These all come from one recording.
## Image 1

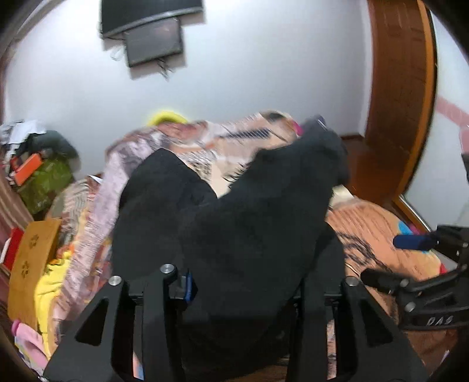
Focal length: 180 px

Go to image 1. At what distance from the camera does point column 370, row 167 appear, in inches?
54.2

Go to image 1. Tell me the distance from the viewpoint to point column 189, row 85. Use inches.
44.4

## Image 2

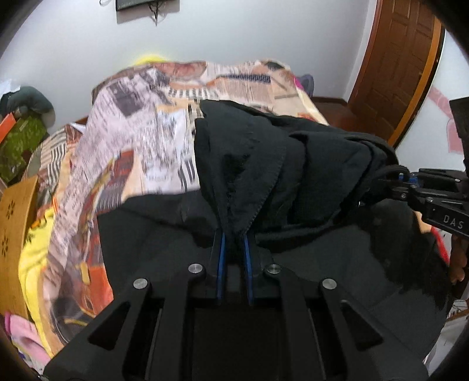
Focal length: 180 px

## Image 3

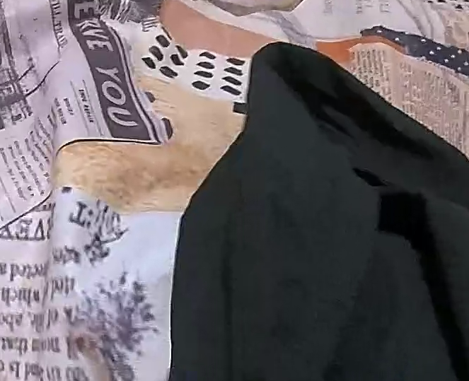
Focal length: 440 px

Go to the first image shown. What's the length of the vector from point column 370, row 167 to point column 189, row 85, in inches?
68.8

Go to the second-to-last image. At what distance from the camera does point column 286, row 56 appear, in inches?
47.3

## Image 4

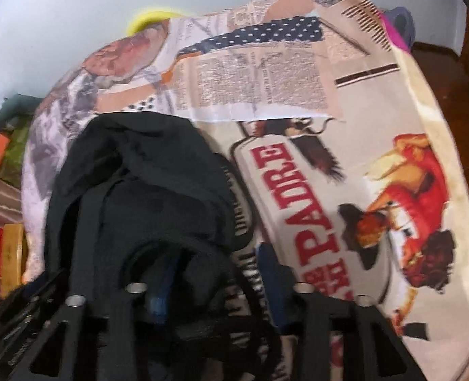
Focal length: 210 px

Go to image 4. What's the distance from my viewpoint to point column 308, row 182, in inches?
7.2

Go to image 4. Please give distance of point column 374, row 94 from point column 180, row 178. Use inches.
10.0

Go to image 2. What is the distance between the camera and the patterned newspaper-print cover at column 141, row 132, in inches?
13.9

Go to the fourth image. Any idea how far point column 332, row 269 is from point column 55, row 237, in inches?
9.3

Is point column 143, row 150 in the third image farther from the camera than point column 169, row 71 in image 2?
no

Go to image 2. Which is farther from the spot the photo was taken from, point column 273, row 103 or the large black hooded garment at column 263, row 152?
point column 273, row 103

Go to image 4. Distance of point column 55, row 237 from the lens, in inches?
5.3

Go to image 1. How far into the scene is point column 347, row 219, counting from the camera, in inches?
10.2

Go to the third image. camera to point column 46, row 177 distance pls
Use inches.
7.3

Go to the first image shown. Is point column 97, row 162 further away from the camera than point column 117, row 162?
yes

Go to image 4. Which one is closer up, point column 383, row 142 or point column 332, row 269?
point column 332, row 269

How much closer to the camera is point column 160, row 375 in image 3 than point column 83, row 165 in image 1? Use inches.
41.3

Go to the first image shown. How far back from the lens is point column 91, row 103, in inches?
36.8

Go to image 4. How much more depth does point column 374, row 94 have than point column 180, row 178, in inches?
2.0

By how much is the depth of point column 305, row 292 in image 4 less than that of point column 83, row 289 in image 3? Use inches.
3.0

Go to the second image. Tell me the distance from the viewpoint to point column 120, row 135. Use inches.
13.3

